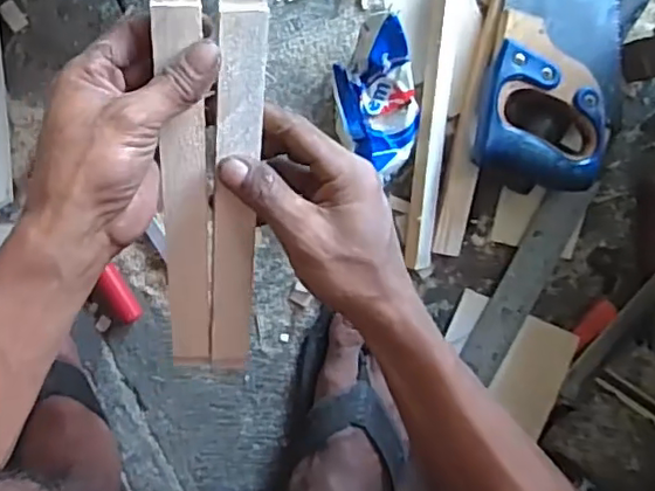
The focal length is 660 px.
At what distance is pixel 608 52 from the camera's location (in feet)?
1.941

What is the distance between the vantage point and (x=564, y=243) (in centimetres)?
64.7

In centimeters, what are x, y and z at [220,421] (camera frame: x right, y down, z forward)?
(-10.1, 16.0, 62.1)

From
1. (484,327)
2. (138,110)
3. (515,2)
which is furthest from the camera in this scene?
(484,327)

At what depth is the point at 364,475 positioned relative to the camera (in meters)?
0.587

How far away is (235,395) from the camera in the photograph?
618 mm

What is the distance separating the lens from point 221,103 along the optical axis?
36.0 cm

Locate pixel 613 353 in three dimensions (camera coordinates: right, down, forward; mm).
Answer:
(266, 99, 685)

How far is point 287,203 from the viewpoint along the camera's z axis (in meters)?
0.369

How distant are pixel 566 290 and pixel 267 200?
403mm

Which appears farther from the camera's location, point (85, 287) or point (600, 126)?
point (600, 126)

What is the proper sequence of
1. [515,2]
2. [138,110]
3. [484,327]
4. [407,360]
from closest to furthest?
[138,110] < [407,360] < [515,2] < [484,327]

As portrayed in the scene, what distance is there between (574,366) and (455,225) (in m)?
0.176

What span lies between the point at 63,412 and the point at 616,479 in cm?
53.0

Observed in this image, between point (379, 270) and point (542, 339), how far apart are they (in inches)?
12.61

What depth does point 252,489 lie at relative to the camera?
2.091 ft

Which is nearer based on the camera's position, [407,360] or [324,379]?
[407,360]

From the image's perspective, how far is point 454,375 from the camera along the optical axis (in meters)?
0.393

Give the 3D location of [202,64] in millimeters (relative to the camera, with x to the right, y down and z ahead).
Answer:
(-65, -94, 332)

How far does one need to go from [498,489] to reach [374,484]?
217 millimetres

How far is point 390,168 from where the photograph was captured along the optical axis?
22.93 inches

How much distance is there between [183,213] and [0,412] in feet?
0.476

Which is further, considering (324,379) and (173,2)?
(324,379)
